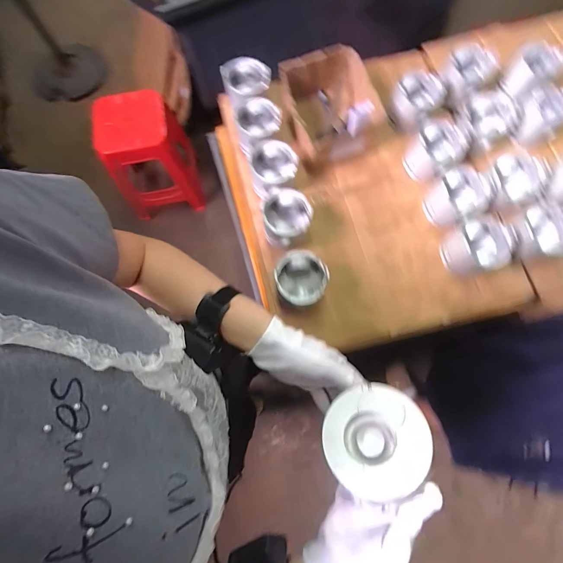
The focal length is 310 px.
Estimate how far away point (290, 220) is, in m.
0.589
